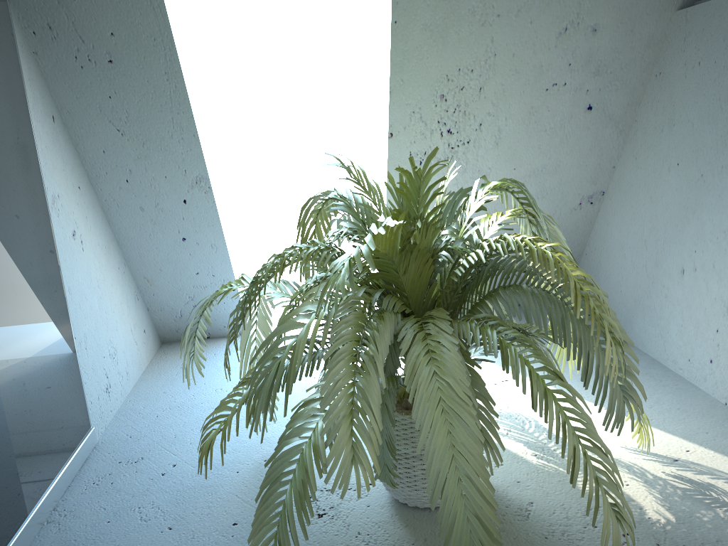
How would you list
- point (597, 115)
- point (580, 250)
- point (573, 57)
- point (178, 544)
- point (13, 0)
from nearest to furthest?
point (178, 544)
point (13, 0)
point (573, 57)
point (597, 115)
point (580, 250)

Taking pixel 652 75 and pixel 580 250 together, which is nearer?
pixel 652 75

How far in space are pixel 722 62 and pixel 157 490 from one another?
2041 millimetres

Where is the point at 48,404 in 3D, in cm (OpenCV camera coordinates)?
(-88, 37, 176)

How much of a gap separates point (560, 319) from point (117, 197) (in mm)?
1715

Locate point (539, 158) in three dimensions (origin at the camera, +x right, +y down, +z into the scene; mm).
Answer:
(685, -444, 2456)

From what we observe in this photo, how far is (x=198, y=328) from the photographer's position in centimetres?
177

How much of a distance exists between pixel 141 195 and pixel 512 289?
1545mm

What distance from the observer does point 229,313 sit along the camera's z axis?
2.95 meters

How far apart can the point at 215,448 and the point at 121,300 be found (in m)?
0.84

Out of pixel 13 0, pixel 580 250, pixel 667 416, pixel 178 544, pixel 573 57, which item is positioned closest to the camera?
pixel 178 544

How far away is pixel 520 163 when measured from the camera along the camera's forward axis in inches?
96.8

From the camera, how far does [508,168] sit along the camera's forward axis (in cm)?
247

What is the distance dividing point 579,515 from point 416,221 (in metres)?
0.81

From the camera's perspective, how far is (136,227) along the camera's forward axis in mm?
2466

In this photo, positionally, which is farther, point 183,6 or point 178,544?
point 183,6

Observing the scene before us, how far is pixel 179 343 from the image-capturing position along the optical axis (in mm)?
3041

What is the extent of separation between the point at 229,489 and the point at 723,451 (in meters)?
1.36

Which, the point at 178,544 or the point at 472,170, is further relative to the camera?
the point at 472,170

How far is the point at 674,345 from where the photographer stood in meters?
2.25

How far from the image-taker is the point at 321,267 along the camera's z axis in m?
1.65

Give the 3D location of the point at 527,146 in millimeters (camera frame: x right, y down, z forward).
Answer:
(623, -483, 2399)

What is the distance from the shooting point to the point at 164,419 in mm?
2214
